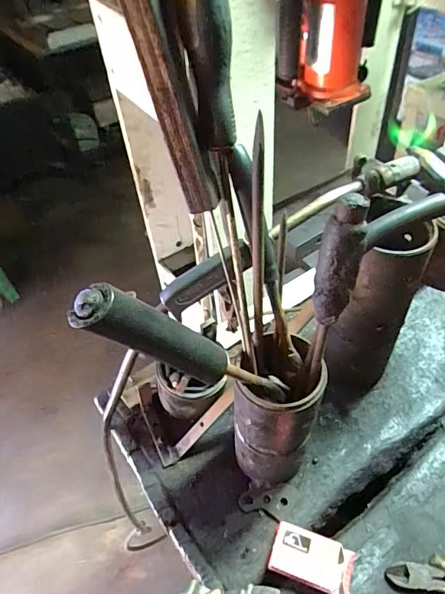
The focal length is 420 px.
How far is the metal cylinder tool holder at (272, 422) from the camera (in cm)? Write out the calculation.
Opposite edges: (272, 333), (259, 489)
True size ≈ 15.4 cm
Size in the image = √((272 - 259)² + (489 - 333)²) = 157 px
Depth = focal length · true size / size in the image = 420 · 15.4 / 157 = 41.2 cm
